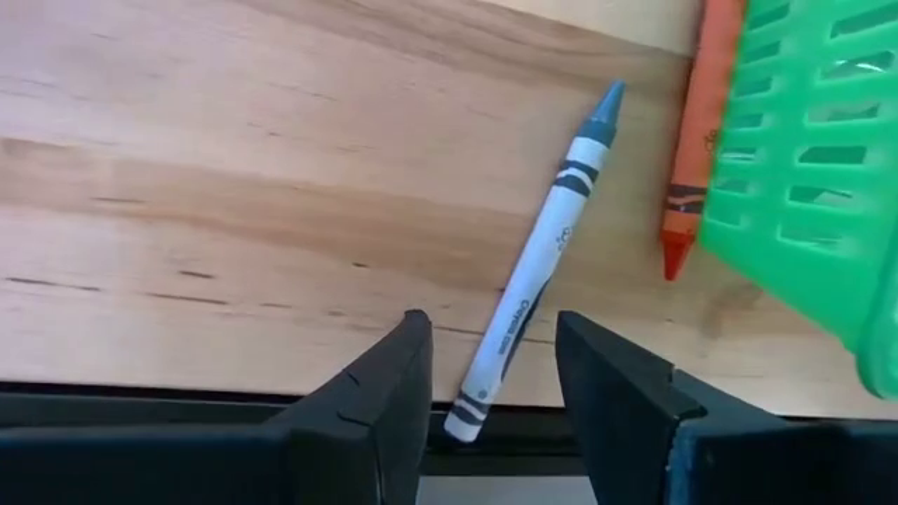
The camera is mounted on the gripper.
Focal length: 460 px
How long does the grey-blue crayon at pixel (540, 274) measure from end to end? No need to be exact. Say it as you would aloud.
ten centimetres
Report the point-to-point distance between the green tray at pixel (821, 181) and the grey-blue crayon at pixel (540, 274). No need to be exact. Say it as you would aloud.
six centimetres
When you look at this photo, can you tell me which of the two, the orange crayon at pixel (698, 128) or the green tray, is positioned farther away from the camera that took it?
the orange crayon
